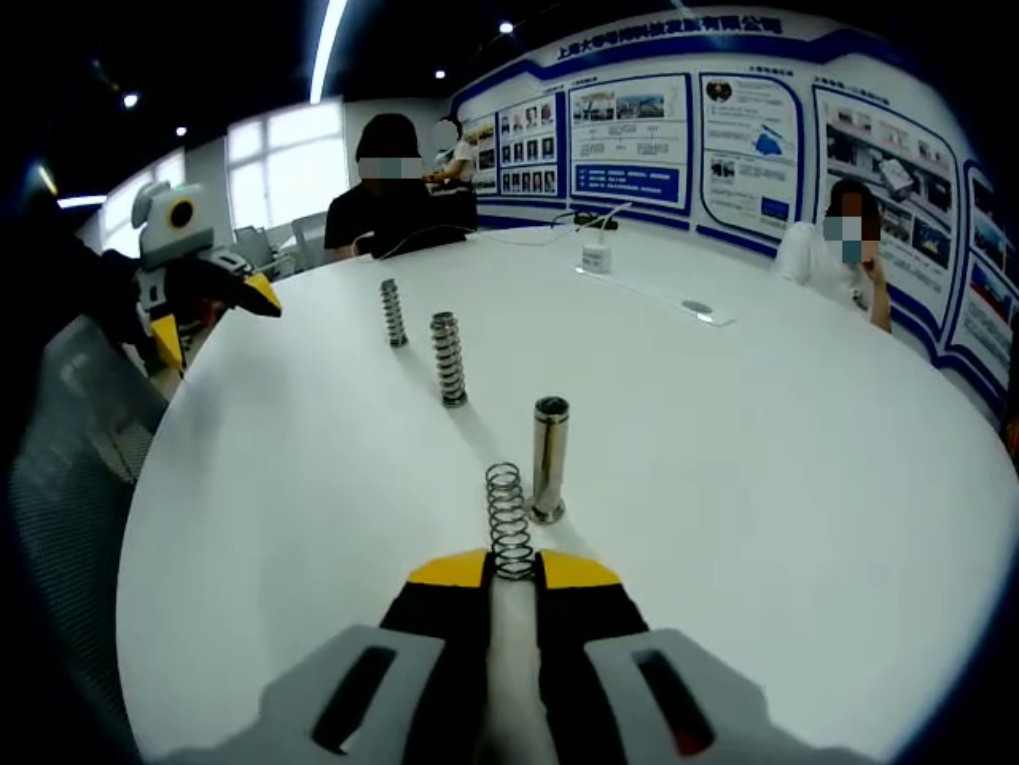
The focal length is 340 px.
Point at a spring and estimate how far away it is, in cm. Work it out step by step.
Pixel: (507, 520)
Edge pixels: (489, 524), (529, 519)
Apparent size = √((529 − 489)² + (524 − 519)²) = 40 px
Actual size ≈ 1.7 cm
Depth = focal length × actual size / apparent size = 340 × 1.7 / 40 = 14.4 cm
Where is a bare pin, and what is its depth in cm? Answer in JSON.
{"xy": [550, 459], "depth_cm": 11.6}
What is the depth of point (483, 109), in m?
2.952
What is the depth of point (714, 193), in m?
1.537
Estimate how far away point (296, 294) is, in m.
0.472
